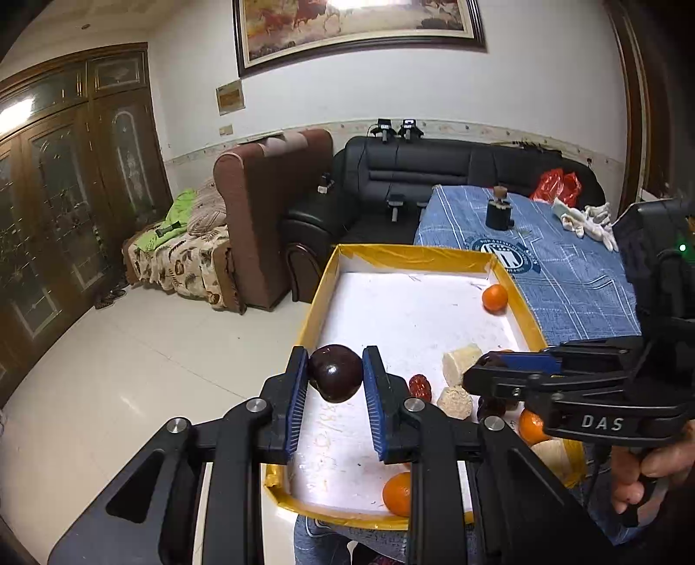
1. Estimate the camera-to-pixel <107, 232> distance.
About 1.94 m from the camera.
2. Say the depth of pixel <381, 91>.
1.47 m.
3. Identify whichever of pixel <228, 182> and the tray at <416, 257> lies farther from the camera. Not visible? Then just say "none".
Pixel <228, 182> is the more distant one.
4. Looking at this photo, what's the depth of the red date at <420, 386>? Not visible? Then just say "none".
0.20 m, roughly.
